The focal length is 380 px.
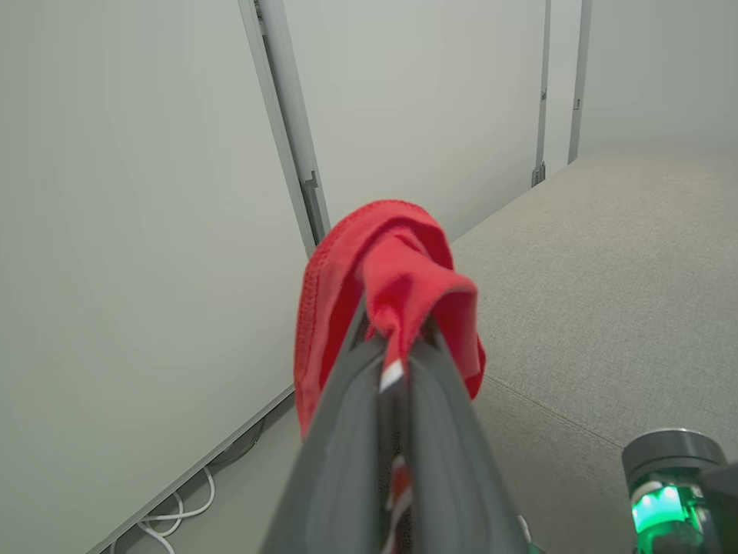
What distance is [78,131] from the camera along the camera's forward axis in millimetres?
481

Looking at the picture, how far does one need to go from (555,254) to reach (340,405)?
59.8cm

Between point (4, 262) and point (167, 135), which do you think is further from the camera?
point (167, 135)

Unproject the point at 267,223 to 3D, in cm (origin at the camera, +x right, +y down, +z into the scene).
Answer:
(-18.3, -9.9, 70.4)

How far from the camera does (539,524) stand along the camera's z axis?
0.438 metres

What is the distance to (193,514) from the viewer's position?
0.724 meters

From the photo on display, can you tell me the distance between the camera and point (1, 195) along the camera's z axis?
44.7 centimetres

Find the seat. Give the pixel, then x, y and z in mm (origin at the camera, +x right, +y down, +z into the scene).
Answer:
(642, 292), at (360, 21, 461)

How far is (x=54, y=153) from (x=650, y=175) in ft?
3.505

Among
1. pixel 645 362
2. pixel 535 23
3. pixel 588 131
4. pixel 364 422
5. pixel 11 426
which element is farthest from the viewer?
pixel 588 131

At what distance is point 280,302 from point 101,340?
295mm

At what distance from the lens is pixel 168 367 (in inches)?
25.38

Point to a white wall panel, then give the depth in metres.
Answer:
(104, 230), 0.530 metres

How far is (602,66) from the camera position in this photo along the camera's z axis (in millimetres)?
1112

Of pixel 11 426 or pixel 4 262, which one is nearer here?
pixel 4 262

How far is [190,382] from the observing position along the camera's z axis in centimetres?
67.9

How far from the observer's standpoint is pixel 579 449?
0.362 m

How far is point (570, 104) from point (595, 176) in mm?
591

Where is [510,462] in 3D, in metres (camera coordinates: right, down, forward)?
(0.164, 0.215, 0.425)
